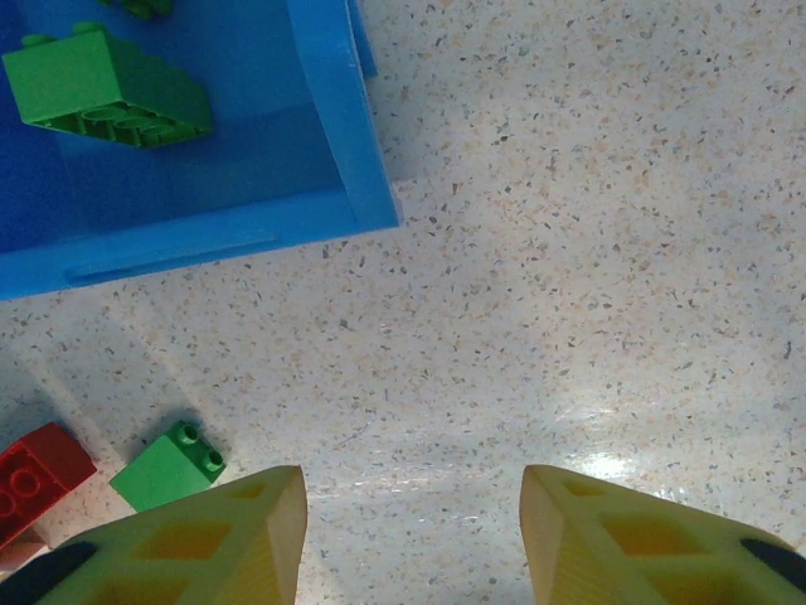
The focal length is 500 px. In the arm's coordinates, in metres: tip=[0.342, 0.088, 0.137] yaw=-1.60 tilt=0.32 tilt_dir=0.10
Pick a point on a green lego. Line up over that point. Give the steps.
Green lego: at (91, 85)
Where the gripper would land: (422, 346)
Offset right in the picture ≈ -0.093 m
Offset up in the picture ≈ 0.091 m
Picture right, in the arm's axes = (cos(yaw), sin(yaw)) = (cos(-1.60), sin(-1.60)) = (-0.029, -1.000)
Picture up, in the arm's axes = (-sin(yaw), cos(yaw)) = (1.000, -0.029)
Move = offset right × picture right + offset up × picture up = -0.093 × (-0.029, -1.000) + 0.091 × (1.000, -0.029) = (0.094, 0.090) m
Target = tip + move = (0.342, 0.088) + (0.094, 0.090) = (0.436, 0.178) m
Distance to move = √(0.094² + 0.090²) = 0.130 m
Lined up to begin with (within 0.02 m)? 0.130 ≥ 0.02, so no
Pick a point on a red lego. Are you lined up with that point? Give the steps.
Red lego: at (45, 465)
Where the gripper would land: (422, 346)
Offset right in the picture ≈ -0.163 m
Offset up in the picture ≈ -0.049 m
Picture right, in the arm's axes = (cos(yaw), sin(yaw)) = (cos(-1.60), sin(-1.60)) = (-0.029, -1.000)
Picture up, in the arm's axes = (-sin(yaw), cos(yaw)) = (1.000, -0.029)
Move = offset right × picture right + offset up × picture up = -0.163 × (-0.029, -1.000) + (-0.049) × (1.000, -0.029) = (-0.044, 0.164) m
Target = tip + move = (0.342, 0.088) + (-0.044, 0.164) = (0.298, 0.252) m
Distance to move = √((-0.044)² + 0.164²) = 0.170 m
Lined up (within 0.02 m)? 0.170 ≥ 0.02, so no
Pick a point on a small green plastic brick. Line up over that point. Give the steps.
Small green plastic brick: at (178, 466)
Where the gripper would land: (422, 346)
Offset right in the picture ≈ -0.109 m
Offset up in the picture ≈ -0.052 m
Picture right, in the arm's axes = (cos(yaw), sin(yaw)) = (cos(-1.60), sin(-1.60)) = (-0.029, -1.000)
Picture up, in the arm's axes = (-sin(yaw), cos(yaw)) = (1.000, -0.029)
Move = offset right × picture right + offset up × picture up = -0.109 × (-0.029, -1.000) + (-0.052) × (1.000, -0.029) = (-0.049, 0.111) m
Target = tip + move = (0.342, 0.088) + (-0.049, 0.111) = (0.293, 0.199) m
Distance to move = √((-0.049)² + 0.111²) = 0.121 m
Lined up to begin with (within 0.02 m)? 0.121 ≥ 0.02, so no
